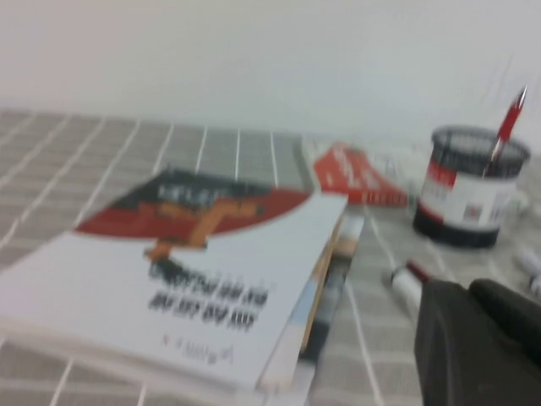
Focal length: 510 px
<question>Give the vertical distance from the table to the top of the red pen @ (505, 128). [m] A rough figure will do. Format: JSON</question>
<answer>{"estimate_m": 0.13}</answer>
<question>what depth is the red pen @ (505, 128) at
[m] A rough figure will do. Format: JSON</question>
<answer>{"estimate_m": 0.50}</answer>
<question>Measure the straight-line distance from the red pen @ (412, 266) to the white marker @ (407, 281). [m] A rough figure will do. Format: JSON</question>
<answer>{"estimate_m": 0.04}</answer>
